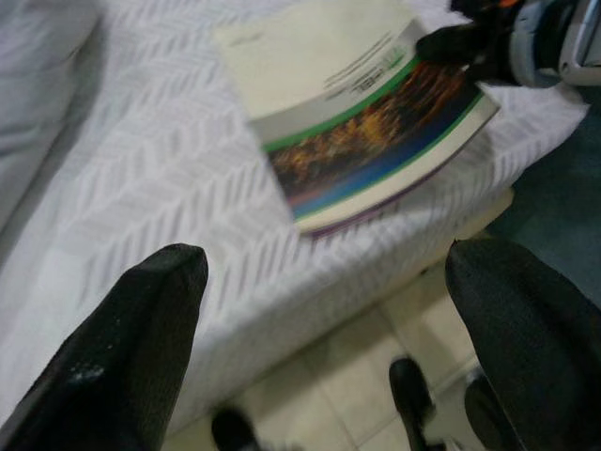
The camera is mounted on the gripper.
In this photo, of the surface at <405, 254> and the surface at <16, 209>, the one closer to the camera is the surface at <16, 209>.
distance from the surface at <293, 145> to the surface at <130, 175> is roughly 15.0 cm
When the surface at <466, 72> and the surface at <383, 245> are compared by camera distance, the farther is the surface at <383, 245>.
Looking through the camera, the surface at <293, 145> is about 36.6 cm away.
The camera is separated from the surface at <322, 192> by 34.8 cm.
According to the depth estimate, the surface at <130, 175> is 33.3 cm from the camera.
